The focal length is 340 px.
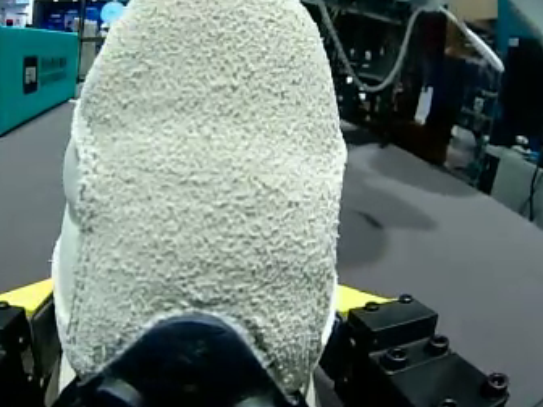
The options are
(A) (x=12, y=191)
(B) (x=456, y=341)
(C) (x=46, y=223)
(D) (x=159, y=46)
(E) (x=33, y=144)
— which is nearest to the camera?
(D) (x=159, y=46)

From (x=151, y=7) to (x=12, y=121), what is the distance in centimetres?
41.7

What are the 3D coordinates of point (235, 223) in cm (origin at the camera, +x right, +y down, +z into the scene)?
(-0.7, 0.4, 6.3)

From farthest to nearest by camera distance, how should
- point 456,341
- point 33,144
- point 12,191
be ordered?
point 33,144, point 12,191, point 456,341

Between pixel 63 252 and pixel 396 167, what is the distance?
0.457 m

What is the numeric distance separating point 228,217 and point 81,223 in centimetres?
3.0

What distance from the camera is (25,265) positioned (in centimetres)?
14.3

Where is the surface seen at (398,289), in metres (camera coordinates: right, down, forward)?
(0.076, 0.051, 0.188)

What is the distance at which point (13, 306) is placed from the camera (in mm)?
64

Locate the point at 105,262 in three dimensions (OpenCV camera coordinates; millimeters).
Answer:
(-31, 12, 59)

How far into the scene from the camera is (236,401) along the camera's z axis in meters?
0.056

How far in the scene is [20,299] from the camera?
72 millimetres

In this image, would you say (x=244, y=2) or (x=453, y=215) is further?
(x=453, y=215)

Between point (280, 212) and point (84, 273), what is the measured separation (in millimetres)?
40

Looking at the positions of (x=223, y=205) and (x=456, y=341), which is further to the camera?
(x=456, y=341)

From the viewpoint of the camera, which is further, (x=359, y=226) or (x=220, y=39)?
(x=359, y=226)

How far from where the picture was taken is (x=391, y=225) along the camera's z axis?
27.1 centimetres

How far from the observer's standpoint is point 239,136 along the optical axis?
6.4 centimetres

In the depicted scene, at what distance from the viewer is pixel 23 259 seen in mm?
146

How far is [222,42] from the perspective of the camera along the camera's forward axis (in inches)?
2.46

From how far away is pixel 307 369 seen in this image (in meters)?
0.070
